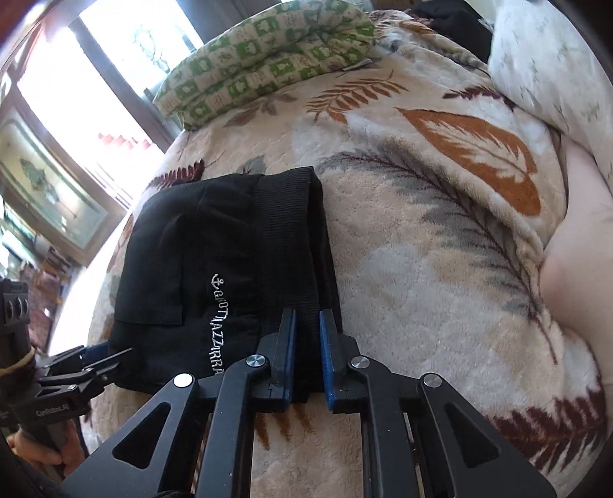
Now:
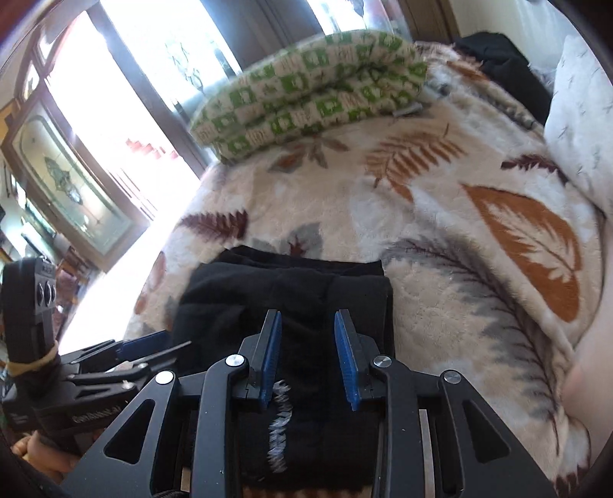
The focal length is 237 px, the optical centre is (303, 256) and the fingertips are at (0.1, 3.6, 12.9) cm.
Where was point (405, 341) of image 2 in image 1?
[339, 232]
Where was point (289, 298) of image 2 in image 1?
[219, 197]
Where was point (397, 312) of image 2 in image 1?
[330, 209]
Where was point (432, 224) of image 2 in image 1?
[364, 136]
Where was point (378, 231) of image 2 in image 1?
[315, 151]
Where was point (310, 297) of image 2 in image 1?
[238, 194]
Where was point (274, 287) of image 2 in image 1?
[206, 190]
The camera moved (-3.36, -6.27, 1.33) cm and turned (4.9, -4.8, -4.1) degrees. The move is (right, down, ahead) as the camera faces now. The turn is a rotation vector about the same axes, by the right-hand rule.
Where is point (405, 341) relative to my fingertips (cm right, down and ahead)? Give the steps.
Same point in image 1: (339, 232)
Lens distortion: too large to triangulate
Estimated depth ≈ 15.2 cm
Right of the camera ≈ 7.4 cm
Down from the camera ≈ 6.1 cm
From the fingertips = (right, down, depth) - fingertips = (7.4, 6.1, 15.2) - (0.1, 3.6, 12.9) = (7.3, 2.5, 2.3) cm
Between the fingers? no
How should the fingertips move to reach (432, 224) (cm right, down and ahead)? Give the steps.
Same point in image 1: (364, 136)
Lens distortion: too large to triangulate
Estimated depth ≈ 18.8 cm
Right of the camera ≈ 11.6 cm
Down from the camera ≈ -2.8 cm
From the fingertips = (right, down, depth) - fingertips = (11.6, -2.8, 18.8) - (0.1, 3.6, 12.9) = (11.5, -6.4, 5.9) cm
Between the fingers? no
